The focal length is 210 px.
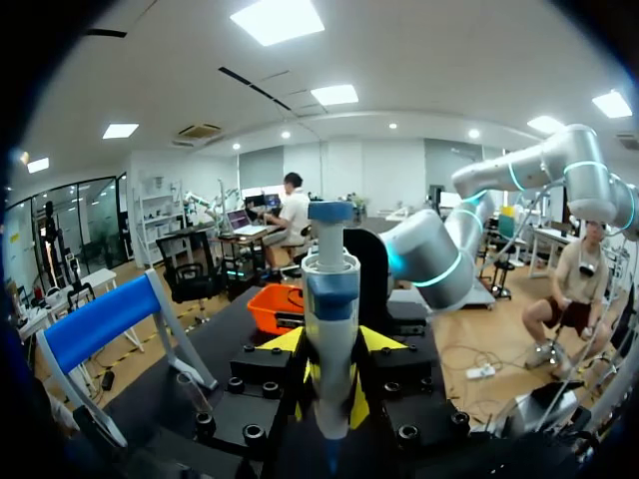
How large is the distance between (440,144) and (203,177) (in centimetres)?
623.6

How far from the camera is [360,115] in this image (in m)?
3.164

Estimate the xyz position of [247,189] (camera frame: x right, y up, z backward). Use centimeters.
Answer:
(-253.1, 185.6, -599.0)

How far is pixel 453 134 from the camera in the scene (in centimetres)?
365.4

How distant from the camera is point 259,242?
2.974 metres

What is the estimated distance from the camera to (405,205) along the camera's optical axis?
4933 mm

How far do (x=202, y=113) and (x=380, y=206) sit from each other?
4391mm

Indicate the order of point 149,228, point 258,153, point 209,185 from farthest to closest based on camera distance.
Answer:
point 258,153
point 209,185
point 149,228

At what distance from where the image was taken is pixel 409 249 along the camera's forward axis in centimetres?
30.1

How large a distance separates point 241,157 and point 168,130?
334.1cm

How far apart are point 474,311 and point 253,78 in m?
3.602

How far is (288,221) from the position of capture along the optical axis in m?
2.596

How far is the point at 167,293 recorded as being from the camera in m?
2.330

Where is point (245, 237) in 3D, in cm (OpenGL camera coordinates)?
(-84.2, 12.5, -200.0)

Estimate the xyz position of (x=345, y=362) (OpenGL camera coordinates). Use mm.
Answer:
(8, -56, -94)

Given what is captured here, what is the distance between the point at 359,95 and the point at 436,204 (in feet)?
9.980

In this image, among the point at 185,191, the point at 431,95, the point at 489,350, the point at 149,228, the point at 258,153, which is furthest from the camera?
the point at 258,153

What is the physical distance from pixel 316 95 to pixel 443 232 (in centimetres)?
305.1

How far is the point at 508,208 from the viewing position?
10.311ft

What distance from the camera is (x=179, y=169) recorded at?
12.820 ft

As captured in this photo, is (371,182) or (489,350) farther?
(371,182)

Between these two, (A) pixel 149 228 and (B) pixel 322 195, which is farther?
(B) pixel 322 195
